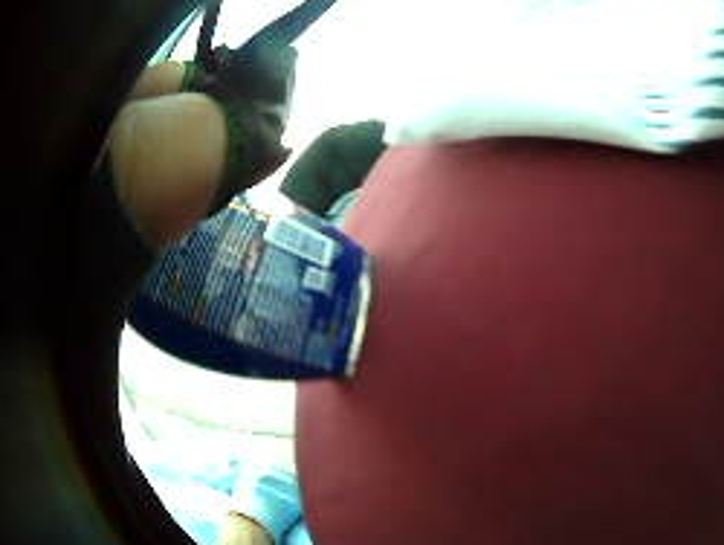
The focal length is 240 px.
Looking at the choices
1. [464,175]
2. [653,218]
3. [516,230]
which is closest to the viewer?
[653,218]

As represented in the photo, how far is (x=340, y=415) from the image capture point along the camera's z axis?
100 millimetres

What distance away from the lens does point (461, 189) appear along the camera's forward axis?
9.2 cm

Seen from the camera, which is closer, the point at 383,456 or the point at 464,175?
the point at 383,456

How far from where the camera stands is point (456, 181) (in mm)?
98

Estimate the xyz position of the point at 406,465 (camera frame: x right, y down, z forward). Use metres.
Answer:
(0.009, 0.062, 0.060)

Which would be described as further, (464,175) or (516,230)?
(464,175)

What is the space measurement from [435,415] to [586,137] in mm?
114

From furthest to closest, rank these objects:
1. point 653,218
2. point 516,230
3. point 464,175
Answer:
point 464,175 → point 516,230 → point 653,218

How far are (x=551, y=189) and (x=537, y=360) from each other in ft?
0.182

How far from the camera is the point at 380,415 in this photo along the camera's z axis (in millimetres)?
78

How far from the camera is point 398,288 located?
0.319 feet

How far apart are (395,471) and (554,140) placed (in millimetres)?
140

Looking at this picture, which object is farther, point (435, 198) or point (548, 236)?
point (435, 198)

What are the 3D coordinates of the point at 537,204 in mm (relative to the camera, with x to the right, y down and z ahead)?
(54, -23, 59)

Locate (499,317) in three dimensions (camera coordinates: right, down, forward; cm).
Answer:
(3.6, 1.2, 5.6)

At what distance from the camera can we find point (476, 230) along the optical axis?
0.249ft

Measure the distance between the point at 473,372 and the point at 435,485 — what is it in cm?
3.9

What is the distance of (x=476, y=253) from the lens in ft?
0.234

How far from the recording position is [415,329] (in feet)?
0.263

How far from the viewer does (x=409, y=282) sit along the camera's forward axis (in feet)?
0.304

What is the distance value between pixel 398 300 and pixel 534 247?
5.5 centimetres

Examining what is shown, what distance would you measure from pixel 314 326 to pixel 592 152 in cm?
12.2
